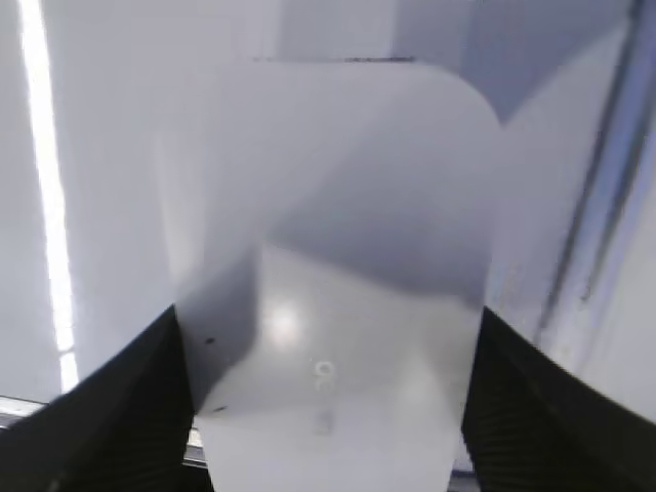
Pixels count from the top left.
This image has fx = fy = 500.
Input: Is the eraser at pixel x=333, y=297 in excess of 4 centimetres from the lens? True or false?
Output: True.
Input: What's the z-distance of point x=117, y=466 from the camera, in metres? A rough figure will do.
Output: 0.07 metres.
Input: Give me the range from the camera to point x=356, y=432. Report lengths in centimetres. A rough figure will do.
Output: 11 centimetres.
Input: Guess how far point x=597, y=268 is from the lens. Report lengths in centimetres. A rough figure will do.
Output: 19 centimetres.
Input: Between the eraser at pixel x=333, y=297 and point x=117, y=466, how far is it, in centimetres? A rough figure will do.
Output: 5 centimetres.
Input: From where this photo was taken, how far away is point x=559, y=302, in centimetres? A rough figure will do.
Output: 19 centimetres.
